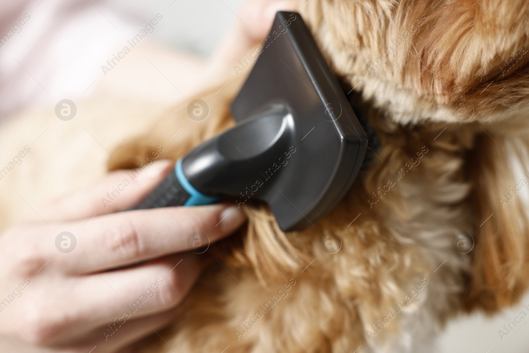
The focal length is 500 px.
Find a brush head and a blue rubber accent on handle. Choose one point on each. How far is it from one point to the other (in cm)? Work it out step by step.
Brush head: pixel (303, 125), depth ≈ 18.3 cm
Blue rubber accent on handle: pixel (191, 190), depth ≈ 20.2 cm
Offset across the image ≈ 5.0 cm
Depth offset = 20.2 − 18.3 = 1.9 cm
Straight-line distance = √(offset across the image² + depth offset²) = √(5.0² + 1.9²) = 5.3 cm
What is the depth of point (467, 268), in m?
0.242
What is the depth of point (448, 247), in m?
0.234
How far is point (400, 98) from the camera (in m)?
0.179
